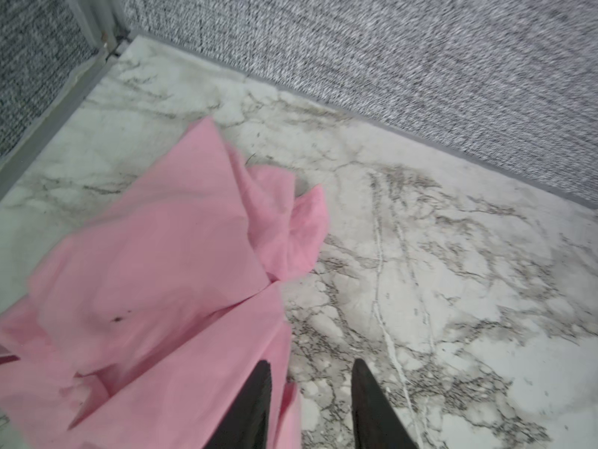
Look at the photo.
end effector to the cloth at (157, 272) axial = 6.3 cm
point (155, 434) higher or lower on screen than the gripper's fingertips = lower
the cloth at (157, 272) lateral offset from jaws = left by 8.9 cm
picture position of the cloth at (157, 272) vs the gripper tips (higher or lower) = higher
